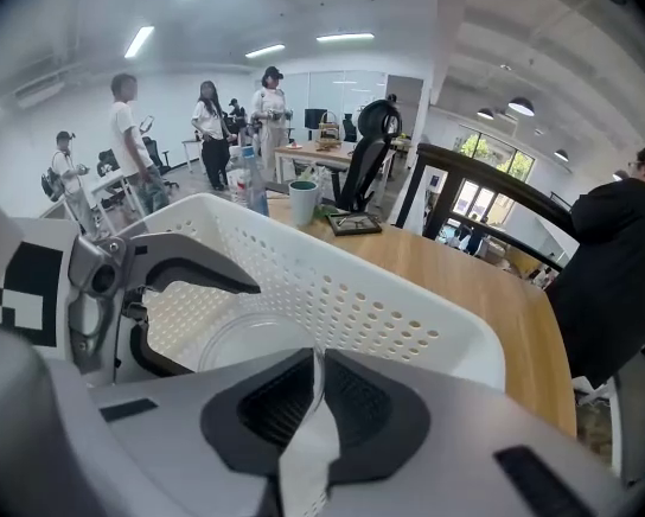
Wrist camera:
- I need to know if the point at (270,189) is closer than 1 m to the camera.
- yes
- I need to know if the green cup at (305,202) is closer than 1 m to the camera.
- yes
- I need to know if the point at (205,174) is closer than 2 m to the camera.
- no
